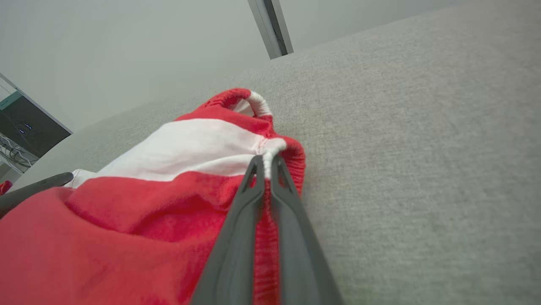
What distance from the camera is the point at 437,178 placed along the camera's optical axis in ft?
0.328

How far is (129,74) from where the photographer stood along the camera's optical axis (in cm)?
67.4

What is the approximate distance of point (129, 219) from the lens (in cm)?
10.1

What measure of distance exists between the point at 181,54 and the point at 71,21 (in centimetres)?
33.4

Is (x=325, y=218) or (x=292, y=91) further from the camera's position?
(x=292, y=91)

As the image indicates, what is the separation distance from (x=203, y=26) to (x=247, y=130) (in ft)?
1.872

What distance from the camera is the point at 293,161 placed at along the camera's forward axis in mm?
114

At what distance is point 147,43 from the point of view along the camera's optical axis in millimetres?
600

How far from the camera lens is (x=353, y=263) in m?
0.090

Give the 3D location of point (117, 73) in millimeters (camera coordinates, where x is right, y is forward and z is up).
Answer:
(-509, 677, 257)

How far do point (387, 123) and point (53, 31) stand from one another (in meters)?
0.943

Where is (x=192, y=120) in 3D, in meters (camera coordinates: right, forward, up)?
(-0.043, 0.114, 0.017)

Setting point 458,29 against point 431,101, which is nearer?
point 431,101

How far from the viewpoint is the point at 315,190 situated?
12.1 cm

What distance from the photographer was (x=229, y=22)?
21.31 inches

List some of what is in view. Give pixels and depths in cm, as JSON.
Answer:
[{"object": "waistband", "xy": [270, 148], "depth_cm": 10.1}]

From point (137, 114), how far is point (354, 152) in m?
0.361

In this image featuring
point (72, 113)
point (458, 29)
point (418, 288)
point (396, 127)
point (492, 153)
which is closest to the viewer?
point (418, 288)
